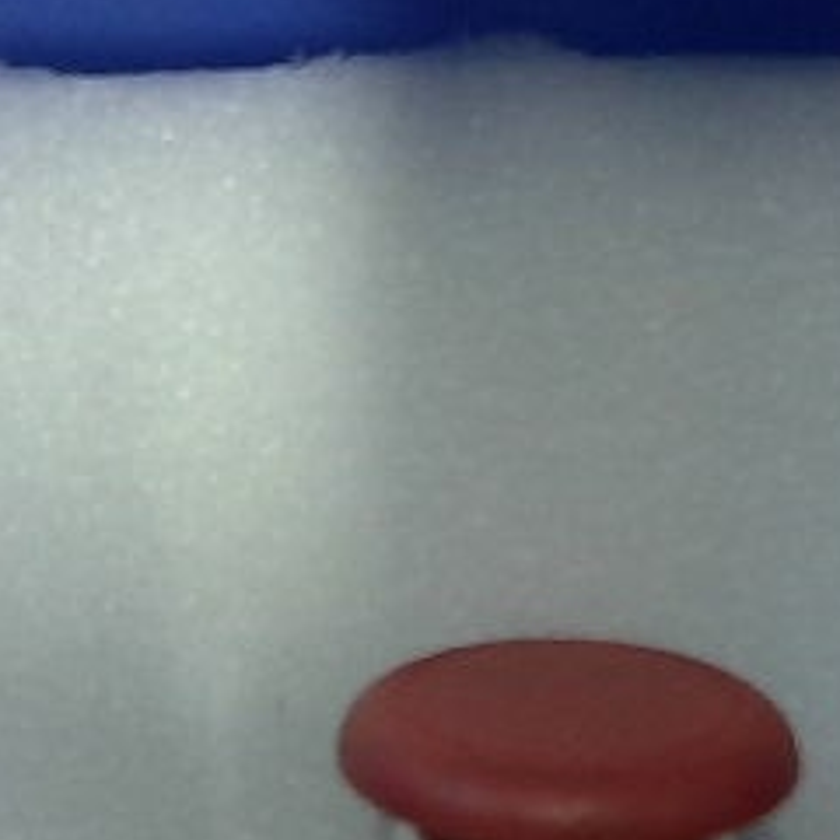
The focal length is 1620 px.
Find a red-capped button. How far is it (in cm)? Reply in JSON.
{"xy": [554, 761], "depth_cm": 12.8}
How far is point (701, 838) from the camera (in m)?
0.130
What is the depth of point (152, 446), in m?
0.155
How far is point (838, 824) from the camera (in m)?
0.159
